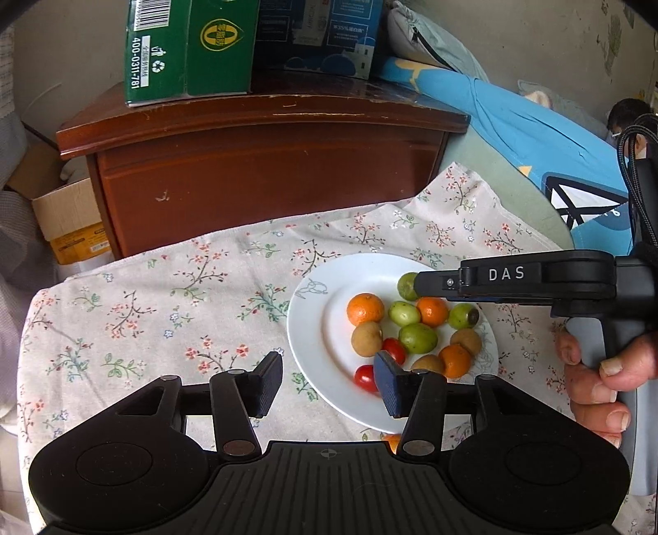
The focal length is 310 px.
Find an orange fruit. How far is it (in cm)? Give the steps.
Pixel: (364, 307)
Edges: (346, 311), (383, 305)
Span in pixels = sqrt((383 - 346)^2 + (311 - 305)^2) = 37 px
True span ≈ 3.3 cm
Depth = focal length * true span / span in pixels = 310 * 3.3 / 37 = 27.6 cm
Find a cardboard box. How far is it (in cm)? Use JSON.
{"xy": [186, 49], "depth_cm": 17.5}
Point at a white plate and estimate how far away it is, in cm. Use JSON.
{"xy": [320, 329], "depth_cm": 26.2}
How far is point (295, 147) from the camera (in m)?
0.304
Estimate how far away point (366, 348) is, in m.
0.241
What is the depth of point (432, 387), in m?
0.089
